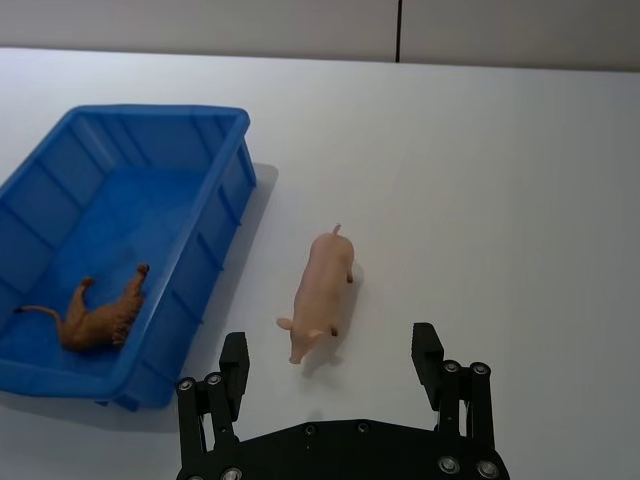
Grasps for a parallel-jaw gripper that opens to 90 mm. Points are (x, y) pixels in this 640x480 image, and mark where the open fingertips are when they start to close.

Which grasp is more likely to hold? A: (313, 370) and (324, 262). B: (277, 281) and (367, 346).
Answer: B

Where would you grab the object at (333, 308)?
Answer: [[290, 298], [356, 315]]

